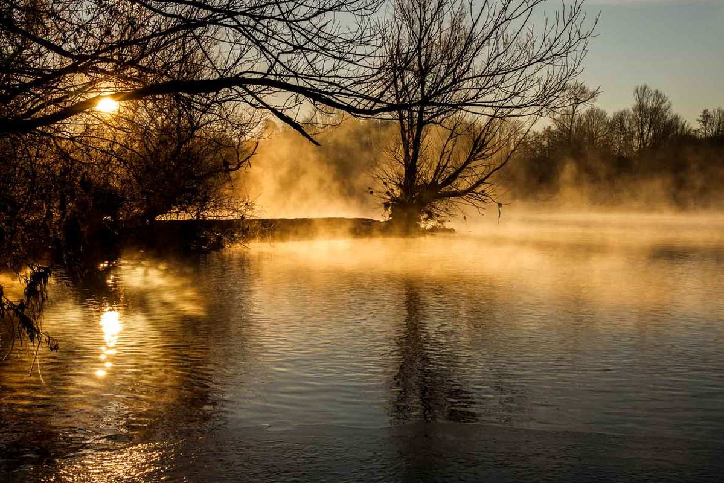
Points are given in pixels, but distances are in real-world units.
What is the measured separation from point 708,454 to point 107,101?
4.14m

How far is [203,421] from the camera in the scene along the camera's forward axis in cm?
558

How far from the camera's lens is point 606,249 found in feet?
65.5

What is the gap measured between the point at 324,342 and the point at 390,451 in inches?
131

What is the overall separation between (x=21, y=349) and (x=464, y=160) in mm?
18324

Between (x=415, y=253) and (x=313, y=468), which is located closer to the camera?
(x=313, y=468)

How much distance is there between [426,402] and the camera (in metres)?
6.00

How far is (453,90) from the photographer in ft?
17.3

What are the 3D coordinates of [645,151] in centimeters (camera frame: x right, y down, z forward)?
(2316, -737, 6699)

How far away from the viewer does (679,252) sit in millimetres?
18726

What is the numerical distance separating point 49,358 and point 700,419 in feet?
18.0

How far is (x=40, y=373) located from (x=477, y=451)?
12.8 ft

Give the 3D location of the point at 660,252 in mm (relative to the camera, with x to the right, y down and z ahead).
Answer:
(6841, 242, 18804)

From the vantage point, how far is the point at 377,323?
30.8ft

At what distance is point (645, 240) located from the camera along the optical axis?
23.0m

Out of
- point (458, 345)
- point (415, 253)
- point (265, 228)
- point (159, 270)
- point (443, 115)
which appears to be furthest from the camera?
point (265, 228)

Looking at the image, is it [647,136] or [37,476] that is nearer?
[37,476]

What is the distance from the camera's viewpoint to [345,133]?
161 feet

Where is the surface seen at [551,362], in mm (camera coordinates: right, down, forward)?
(1660, 1060, 7210)

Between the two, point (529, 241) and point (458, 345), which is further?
point (529, 241)

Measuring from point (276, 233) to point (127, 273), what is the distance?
8272 mm

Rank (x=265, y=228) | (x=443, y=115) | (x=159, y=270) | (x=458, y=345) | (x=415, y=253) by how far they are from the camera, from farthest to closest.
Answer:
(x=265, y=228) → (x=415, y=253) → (x=159, y=270) → (x=458, y=345) → (x=443, y=115)

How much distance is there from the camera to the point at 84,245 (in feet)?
52.1
